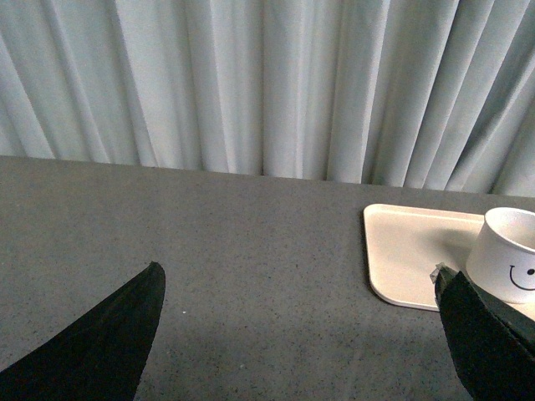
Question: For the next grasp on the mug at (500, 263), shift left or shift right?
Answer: right

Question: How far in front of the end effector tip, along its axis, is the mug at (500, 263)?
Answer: 20.9 cm

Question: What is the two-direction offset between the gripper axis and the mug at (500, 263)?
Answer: 25.1 cm to the right; 17.1 cm down

